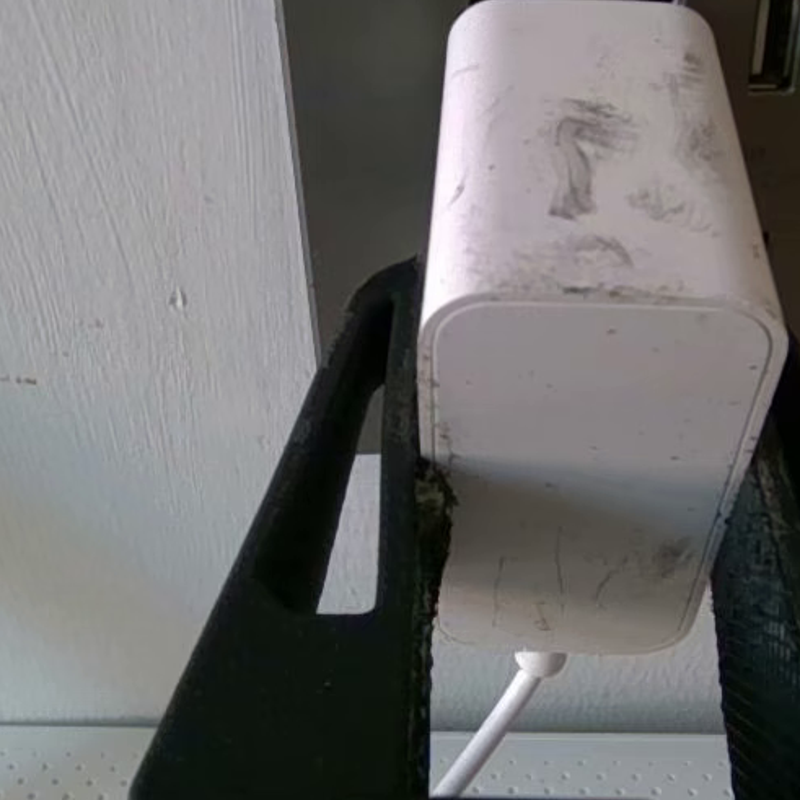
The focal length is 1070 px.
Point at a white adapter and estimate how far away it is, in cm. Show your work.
Pixel: (600, 344)
Edges: (421, 319), (784, 333)
Apparent span = sqrt((784 - 421)^2 + (333 - 319)^2) = 363 px
True span: about 3.0 cm
Distance from the camera = focal length * true span / apparent span = 1070 * 3.0 / 363 = 8.8 cm
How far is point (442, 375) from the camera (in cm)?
9.3
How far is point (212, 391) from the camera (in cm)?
16.1
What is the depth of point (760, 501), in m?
0.10
